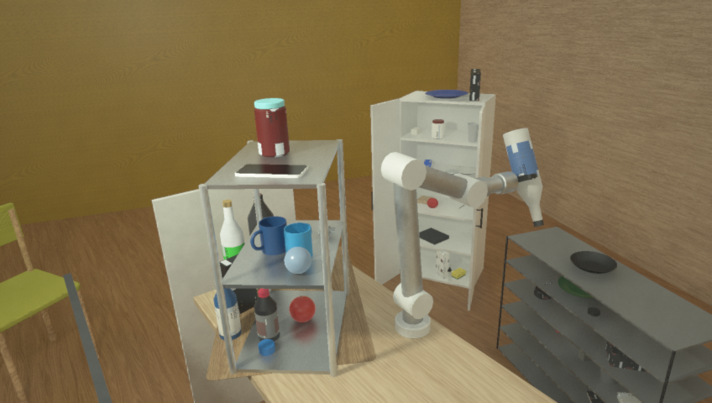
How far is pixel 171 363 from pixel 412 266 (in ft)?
6.015

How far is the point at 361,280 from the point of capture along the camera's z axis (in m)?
1.667

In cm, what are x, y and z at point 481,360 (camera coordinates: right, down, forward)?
(33.2, 42.0, 126.8)

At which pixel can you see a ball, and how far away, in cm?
[297, 260], 115.7 cm

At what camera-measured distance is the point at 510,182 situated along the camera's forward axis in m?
1.406

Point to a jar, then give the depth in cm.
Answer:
(271,128), 121.5 cm

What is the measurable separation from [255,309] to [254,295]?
210 mm

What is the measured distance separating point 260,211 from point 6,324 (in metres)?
1.531

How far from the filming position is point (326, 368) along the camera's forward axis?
124.3 centimetres

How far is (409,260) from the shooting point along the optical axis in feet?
4.202

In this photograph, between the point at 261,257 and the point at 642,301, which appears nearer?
the point at 261,257

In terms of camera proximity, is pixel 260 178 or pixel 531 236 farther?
pixel 531 236

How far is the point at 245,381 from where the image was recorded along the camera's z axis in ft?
7.208

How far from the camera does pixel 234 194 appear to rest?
1.899 metres

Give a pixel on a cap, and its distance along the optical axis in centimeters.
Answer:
(266, 347), 129.9 centimeters

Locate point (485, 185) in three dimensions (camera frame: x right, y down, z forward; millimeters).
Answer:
(361, -46, 1335)

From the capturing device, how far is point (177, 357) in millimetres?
2603

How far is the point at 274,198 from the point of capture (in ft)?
6.601

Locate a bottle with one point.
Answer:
(266,316)

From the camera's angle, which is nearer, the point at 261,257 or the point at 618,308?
the point at 261,257

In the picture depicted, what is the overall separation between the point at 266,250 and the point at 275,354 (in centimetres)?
28.5
